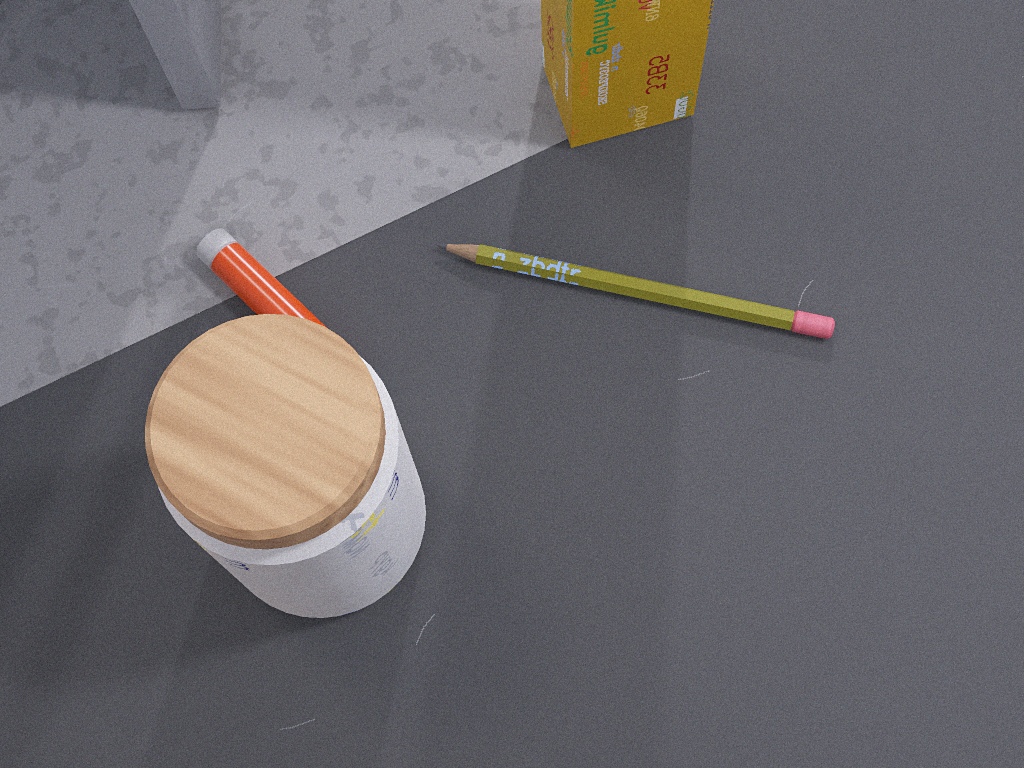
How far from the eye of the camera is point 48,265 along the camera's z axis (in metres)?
0.498

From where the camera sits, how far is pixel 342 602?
43.0 cm

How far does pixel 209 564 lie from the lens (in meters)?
0.460

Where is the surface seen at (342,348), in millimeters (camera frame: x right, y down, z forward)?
(-45, -9, 368)

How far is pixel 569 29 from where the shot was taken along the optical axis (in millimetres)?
441

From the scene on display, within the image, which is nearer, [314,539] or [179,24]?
[314,539]

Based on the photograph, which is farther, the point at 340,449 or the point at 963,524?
the point at 963,524

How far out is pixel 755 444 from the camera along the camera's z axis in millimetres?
468

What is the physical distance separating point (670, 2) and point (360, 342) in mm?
155

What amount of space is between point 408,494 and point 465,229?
12.6cm

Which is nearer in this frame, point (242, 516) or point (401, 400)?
point (242, 516)

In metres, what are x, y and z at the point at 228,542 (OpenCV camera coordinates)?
(-0.074, 0.041, 0.362)

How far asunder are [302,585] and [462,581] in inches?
2.88

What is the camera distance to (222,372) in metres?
0.367

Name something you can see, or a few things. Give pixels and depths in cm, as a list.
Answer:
- pencil (646, 289): 48.0 cm

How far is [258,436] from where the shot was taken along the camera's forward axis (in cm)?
36.0

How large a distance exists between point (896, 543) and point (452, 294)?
0.172 m

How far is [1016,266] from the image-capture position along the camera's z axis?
1.595 ft
